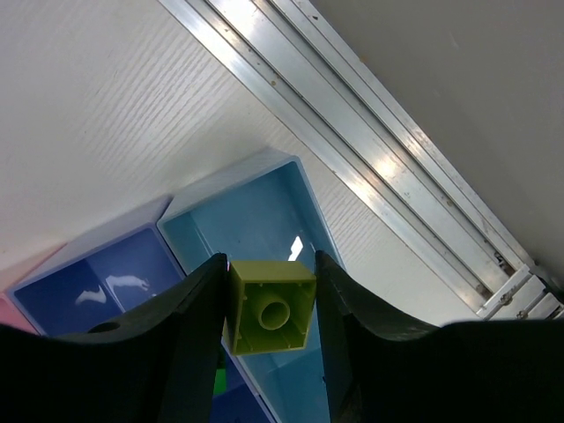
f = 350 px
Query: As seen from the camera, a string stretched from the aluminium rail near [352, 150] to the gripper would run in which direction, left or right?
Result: left
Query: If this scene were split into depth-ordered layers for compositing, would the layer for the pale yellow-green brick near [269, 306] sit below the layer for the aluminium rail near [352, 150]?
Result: no
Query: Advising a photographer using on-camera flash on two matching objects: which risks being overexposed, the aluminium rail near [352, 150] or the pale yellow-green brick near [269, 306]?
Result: the pale yellow-green brick
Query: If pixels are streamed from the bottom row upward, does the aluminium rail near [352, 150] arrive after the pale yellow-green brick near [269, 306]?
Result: yes
